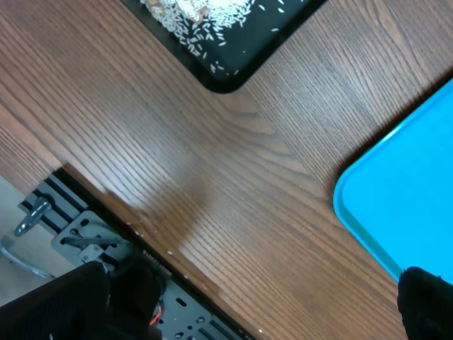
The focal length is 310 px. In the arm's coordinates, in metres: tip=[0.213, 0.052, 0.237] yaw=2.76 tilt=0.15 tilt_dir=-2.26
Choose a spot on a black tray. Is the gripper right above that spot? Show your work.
Black tray: pixel (252, 42)
Where the gripper would land: (245, 129)
Gap right in the image ≈ 0.007 m
Gap up in the image ≈ 0.089 m
Image right, in the arm's axes = (cos(yaw), sin(yaw)) = (cos(2.76), sin(2.76)) = (-0.928, 0.372)
Image up, in the arm's axes = (-sin(yaw), cos(yaw)) = (-0.372, -0.928)
Move = gap right * image right + gap up * image up = 0.007 * (-0.928, 0.372) + 0.089 * (-0.372, -0.928) = (-0.040, -0.080) m
Target = tip + move = (0.213, 0.052) + (-0.040, -0.080) = (0.173, -0.028) m
Distance to move = sqrt((-0.040)^2 + (-0.080)^2) = 0.089 m
Lined up (within 0.02 m)? 0.089 >= 0.02, so no
